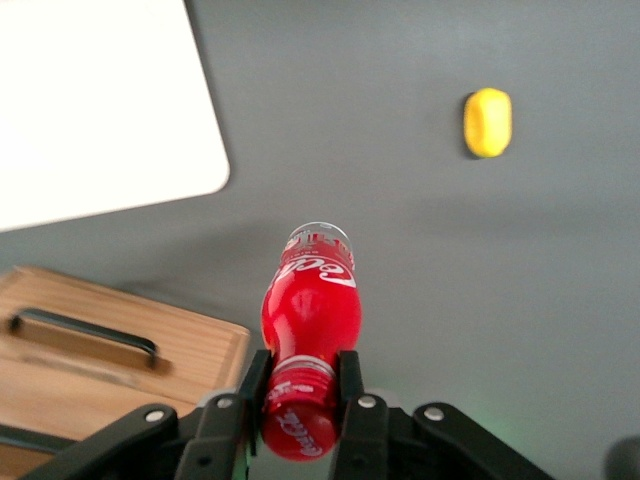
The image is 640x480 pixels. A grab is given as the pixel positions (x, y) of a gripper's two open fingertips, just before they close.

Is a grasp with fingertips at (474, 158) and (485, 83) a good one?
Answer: Yes

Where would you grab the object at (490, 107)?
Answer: [[482, 158], [489, 83]]

